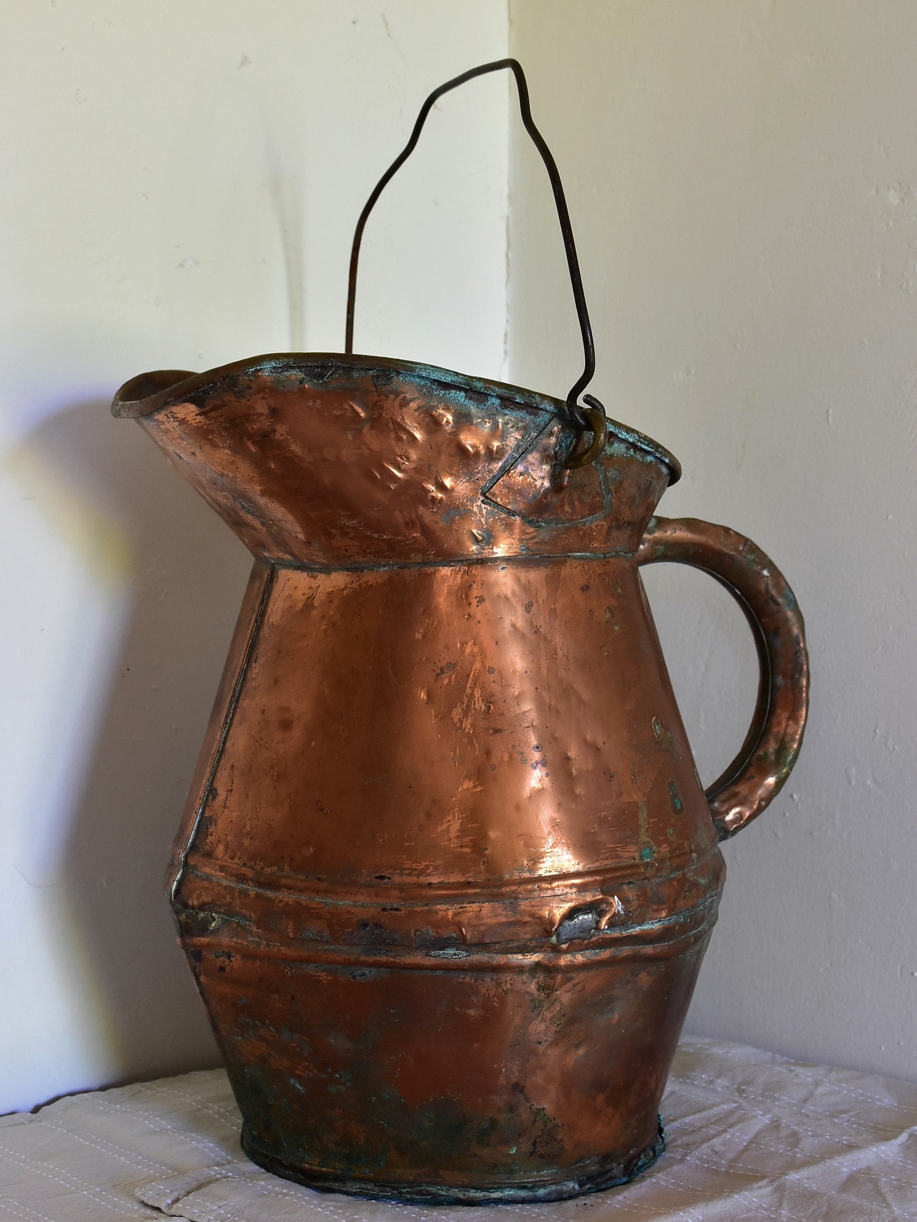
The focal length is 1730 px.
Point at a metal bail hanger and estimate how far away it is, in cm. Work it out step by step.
Pixel: (575, 411)
Edges: (435, 92), (601, 455)
Size in the image = sqrt((601 - 435)^2 + (455 - 92)^2) = 399 px
Actual size ≈ 17.8 cm
Distance from the camera = focal length * actual size / size in the image = 1730 * 17.8 / 399 = 77.2 cm
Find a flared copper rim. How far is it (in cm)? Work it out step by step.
Pixel: (336, 367)
Edges: (126, 382), (674, 455)
Size in the image = sqrt((674 - 126)^2 + (455 - 382)^2) = 553 px
Actual size ≈ 23.9 cm
Distance from the camera = focal length * actual size / size in the image = 1730 * 23.9 / 553 = 74.8 cm
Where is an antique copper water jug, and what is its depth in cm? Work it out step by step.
Pixel: (455, 771)
Edges: (421, 112), (481, 1199)
Size in the image = sqrt((481 - 421)^2 + (1199 - 112)^2) = 1089 px
Actual size ≈ 48.2 cm
Distance from the camera = focal length * actual size / size in the image = 1730 * 48.2 / 1089 = 76.6 cm
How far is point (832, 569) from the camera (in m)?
0.942
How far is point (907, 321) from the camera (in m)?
0.908
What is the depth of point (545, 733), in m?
0.762
